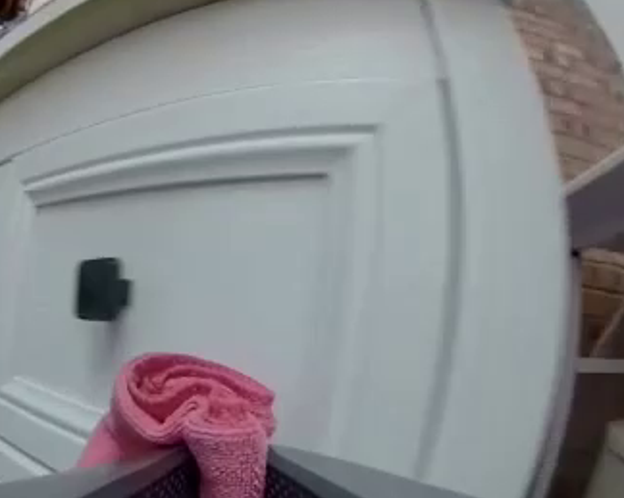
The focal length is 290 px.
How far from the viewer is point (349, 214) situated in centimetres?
12.1

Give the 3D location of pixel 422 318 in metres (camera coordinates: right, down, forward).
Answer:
(0.043, 0.025, 0.110)

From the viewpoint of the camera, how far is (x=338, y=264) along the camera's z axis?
11.7 centimetres

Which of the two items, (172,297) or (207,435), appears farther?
(172,297)

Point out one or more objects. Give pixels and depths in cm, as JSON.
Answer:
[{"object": "drawer knob", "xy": [99, 287], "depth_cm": 10.9}]

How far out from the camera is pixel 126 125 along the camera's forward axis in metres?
0.146

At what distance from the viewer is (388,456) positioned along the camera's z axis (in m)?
0.097

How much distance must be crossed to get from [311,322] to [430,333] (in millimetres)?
46

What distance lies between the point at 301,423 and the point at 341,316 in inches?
1.82

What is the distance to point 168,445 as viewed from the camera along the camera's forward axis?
0.078 m

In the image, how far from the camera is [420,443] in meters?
0.098

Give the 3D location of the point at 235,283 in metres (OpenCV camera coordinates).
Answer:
(-0.032, 0.014, 0.120)

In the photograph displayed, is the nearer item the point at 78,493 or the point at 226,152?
the point at 78,493

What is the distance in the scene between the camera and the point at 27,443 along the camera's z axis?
0.330 ft

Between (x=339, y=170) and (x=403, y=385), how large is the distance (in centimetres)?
8.9

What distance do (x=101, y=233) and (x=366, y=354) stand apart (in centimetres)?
14.7

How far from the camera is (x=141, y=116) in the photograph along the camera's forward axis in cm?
14.6

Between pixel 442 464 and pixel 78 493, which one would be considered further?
pixel 442 464
